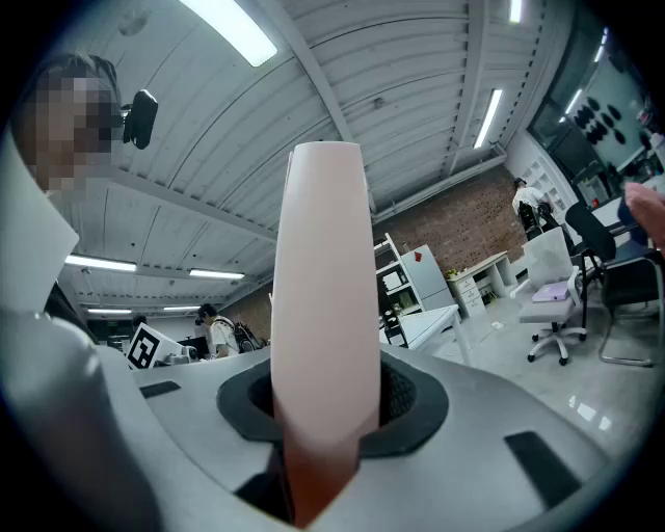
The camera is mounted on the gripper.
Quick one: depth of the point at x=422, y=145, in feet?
7.1 feet, roughly.
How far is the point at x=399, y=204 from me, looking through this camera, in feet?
10.0 feet, roughly.
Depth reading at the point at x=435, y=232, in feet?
10.3 feet, roughly.
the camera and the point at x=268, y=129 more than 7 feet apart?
no
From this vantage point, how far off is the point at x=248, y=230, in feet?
Looks like 7.9 feet.
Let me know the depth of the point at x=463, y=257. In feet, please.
Its depth is about 9.3 feet.
